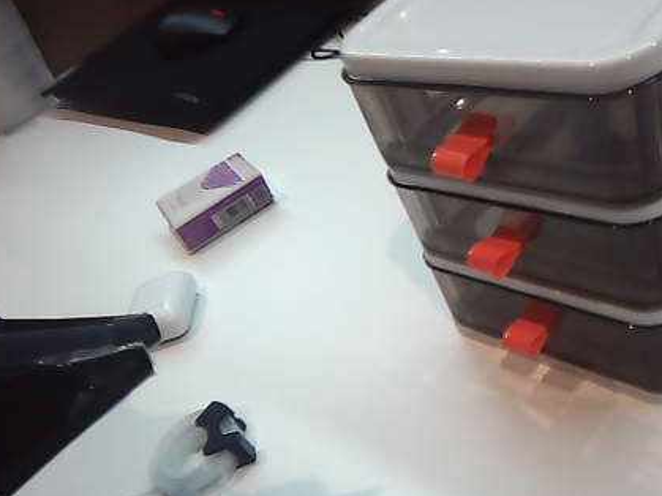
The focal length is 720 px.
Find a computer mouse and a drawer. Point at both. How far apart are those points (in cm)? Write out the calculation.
Computer mouse: at (187, 30), depth ≈ 77.9 cm
Drawer: at (629, 266), depth ≈ 26.1 cm
Difference across the image ≈ 43.3 cm
Depth difference = 77.9 - 26.1 = 51.8 cm
Distance = sqrt(difference across the image^2 + depth difference^2) = sqrt(43.3^2 + 51.8^2) = 67.5 cm
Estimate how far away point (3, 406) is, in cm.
22.3
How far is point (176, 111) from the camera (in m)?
0.694
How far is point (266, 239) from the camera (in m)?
0.513
